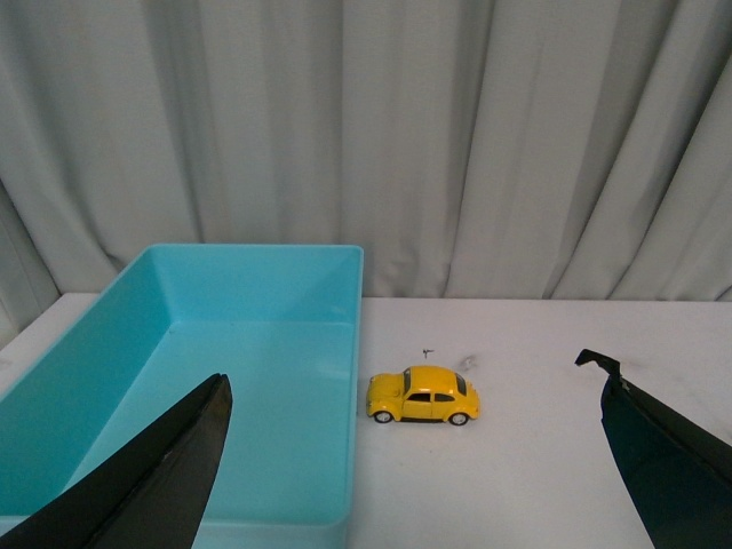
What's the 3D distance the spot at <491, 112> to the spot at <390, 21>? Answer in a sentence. Taking depth into account, the spot at <491, 112> and the spot at <390, 21> are 13.0 centimeters apart.
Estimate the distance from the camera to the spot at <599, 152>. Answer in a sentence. In camera coordinates, the spot at <599, 152> has a depth of 49.2 centimeters.
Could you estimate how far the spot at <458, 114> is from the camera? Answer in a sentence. From the look of it, the spot at <458, 114> is 47.0 centimeters from the camera.
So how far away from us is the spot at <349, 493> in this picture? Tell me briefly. The spot at <349, 493> is at a depth of 24.9 centimeters.
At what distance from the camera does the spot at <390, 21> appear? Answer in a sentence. The z-distance from the camera to the spot at <390, 21> is 40.7 centimeters.
